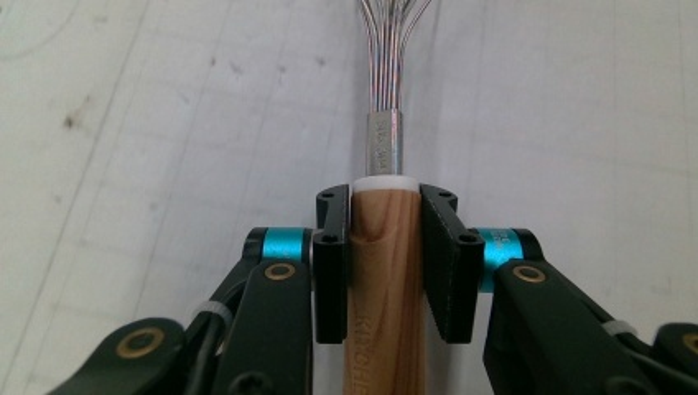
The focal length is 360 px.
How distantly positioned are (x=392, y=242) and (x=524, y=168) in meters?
0.064

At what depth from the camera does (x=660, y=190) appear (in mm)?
117

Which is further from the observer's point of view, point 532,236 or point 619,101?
point 619,101

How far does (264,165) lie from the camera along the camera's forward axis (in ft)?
0.389

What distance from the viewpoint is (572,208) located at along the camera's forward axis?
11.5 cm

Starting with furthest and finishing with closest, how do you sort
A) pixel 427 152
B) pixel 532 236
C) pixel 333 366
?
pixel 427 152
pixel 333 366
pixel 532 236

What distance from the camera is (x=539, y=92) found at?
4.94 inches

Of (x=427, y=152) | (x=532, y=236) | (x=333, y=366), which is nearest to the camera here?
(x=532, y=236)

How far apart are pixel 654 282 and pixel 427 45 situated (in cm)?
10.7

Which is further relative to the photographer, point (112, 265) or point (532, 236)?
point (112, 265)

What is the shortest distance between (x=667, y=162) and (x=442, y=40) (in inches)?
3.43

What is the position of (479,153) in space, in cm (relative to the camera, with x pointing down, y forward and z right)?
(-1.5, 12.0, 4.4)

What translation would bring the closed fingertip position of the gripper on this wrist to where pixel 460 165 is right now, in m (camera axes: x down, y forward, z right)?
(-0.018, 0.005, 0.027)

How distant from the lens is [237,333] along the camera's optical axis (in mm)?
51

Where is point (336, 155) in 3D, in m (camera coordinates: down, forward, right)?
(-0.014, 0.119, -0.004)

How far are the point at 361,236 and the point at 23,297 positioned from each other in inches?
4.21

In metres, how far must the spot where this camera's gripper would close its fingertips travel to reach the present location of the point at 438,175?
0.025

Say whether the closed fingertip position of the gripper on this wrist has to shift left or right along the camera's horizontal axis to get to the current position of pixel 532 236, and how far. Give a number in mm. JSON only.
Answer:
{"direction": "right", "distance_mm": 29}

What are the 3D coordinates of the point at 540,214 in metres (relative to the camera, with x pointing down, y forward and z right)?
(0.006, 0.115, 0.062)

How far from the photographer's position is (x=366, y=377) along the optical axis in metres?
0.077

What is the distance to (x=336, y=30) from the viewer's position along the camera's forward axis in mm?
131

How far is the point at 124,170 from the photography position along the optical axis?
0.387ft

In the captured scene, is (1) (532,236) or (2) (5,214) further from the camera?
(2) (5,214)

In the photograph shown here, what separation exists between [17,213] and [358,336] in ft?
0.385

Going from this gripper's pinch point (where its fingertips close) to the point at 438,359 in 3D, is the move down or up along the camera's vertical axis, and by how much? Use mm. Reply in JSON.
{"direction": "down", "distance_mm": 39}

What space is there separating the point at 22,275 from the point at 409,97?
0.136 meters

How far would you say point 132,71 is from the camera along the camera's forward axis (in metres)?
0.127
